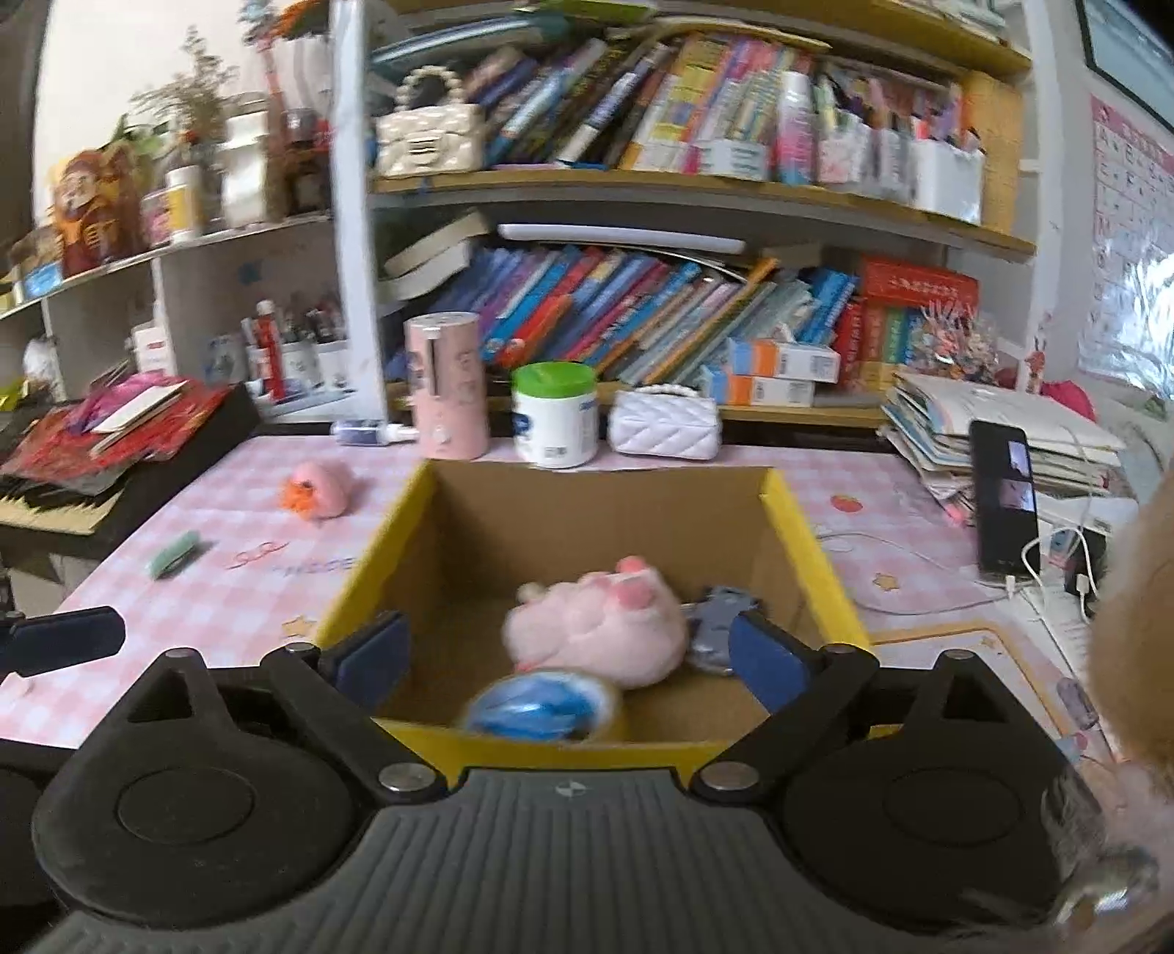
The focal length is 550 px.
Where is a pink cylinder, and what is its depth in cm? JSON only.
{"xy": [445, 386], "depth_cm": 58.3}
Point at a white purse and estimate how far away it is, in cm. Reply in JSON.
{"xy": [665, 426], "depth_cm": 60.2}
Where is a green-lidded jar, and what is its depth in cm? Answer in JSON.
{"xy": [555, 415], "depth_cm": 58.1}
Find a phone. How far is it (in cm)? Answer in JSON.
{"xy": [1002, 500], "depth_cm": 40.5}
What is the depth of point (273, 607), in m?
0.40
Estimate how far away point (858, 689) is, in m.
0.08
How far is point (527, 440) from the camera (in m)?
0.60
